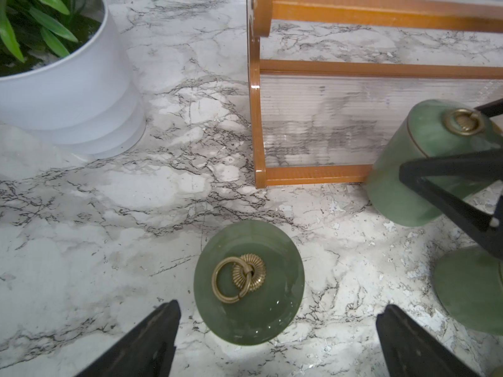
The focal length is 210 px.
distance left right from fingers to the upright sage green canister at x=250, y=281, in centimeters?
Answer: 1.6 cm to the left
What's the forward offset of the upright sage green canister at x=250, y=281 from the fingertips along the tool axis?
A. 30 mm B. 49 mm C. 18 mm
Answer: A
